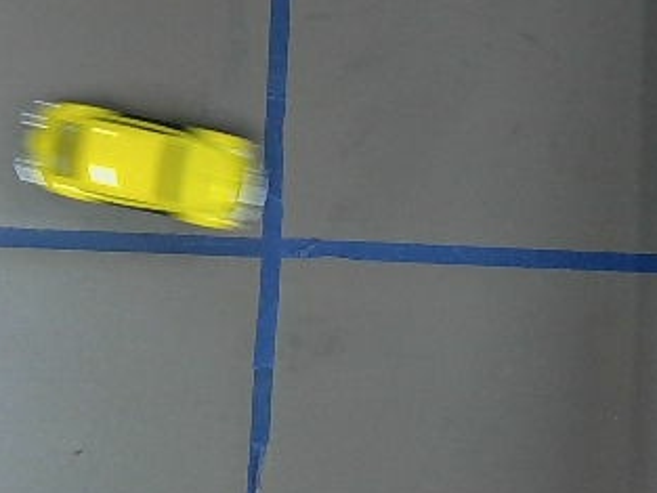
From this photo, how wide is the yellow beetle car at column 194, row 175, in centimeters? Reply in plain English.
About 4.3 cm, judging by the image.
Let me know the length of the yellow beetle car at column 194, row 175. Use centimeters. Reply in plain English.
I'd say 12.6 cm.
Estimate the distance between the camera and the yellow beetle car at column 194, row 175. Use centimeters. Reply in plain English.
That's 48.0 cm.
